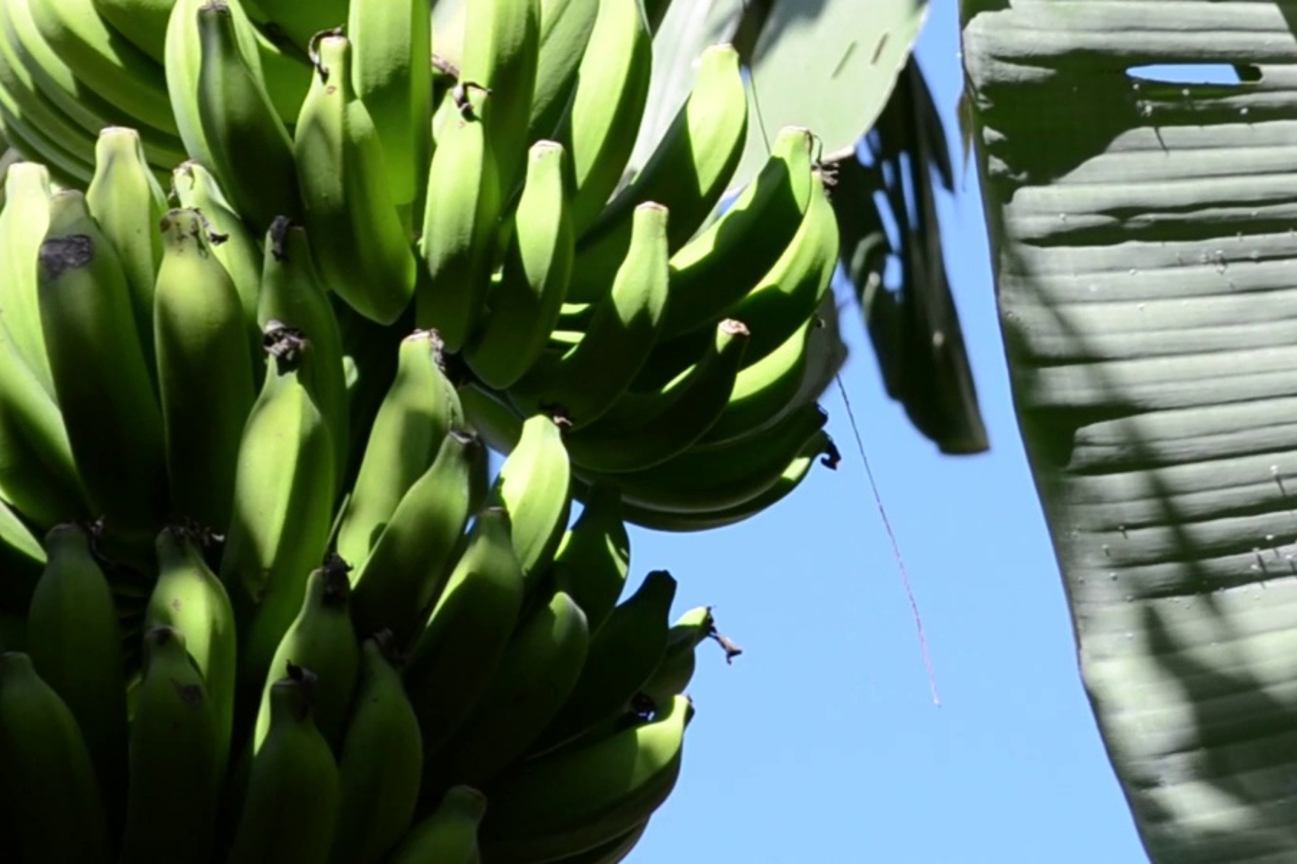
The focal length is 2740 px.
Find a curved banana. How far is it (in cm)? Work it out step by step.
Position in the image: (101, 377)
Edges: (61, 193), (141, 554)
Size in the image = sqrt((141 - 61)^2 + (554 - 193)^2) = 370 px
True size ≈ 13.5 cm
Distance = focal length * true size / size in the image = 2740 * 13.5 / 370 = 100.0 cm
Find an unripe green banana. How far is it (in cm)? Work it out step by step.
Position in the image: (278, 505)
Edges: (248, 700), (296, 332)
Size in the image = sqrt((296 - 248)^2 + (700 - 332)^2) = 371 px
True size ≈ 13.5 cm
Distance = focal length * true size / size in the image = 2740 * 13.5 / 371 = 99.7 cm
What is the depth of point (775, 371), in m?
1.225
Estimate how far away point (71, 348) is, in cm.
98.8
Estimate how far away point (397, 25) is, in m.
1.093
